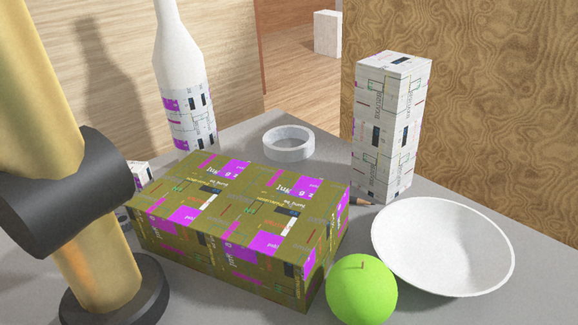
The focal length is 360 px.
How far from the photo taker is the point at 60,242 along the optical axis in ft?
0.935

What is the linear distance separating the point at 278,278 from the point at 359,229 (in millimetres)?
158

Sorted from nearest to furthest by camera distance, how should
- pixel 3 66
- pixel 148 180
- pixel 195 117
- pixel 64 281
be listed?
1. pixel 3 66
2. pixel 64 281
3. pixel 148 180
4. pixel 195 117

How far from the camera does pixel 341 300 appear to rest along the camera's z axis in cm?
34.0

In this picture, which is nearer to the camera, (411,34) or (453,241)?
(453,241)

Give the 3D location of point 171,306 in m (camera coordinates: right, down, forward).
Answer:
(-0.131, 0.160, 0.401)

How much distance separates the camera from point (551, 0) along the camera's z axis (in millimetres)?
536

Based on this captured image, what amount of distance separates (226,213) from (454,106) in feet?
1.765

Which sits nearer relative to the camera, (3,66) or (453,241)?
(3,66)

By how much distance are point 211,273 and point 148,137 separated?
15.19 inches

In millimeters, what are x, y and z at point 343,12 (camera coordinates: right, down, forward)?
(127, -351, 843)

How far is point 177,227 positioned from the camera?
15.94 inches

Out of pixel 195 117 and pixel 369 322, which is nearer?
pixel 369 322

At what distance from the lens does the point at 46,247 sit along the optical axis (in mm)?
274

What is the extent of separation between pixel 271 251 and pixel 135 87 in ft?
1.503

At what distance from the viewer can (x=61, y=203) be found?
10.82 inches

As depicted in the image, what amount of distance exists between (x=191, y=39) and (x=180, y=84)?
7.0 cm

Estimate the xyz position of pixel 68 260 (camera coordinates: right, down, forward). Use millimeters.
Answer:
(-193, 86, 316)

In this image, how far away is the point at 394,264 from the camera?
0.416 meters

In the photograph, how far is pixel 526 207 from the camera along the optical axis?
692 millimetres

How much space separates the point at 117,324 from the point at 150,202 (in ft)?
0.451

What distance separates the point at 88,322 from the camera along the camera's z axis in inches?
13.85

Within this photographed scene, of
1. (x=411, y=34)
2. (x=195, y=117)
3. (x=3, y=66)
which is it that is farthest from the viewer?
(x=411, y=34)
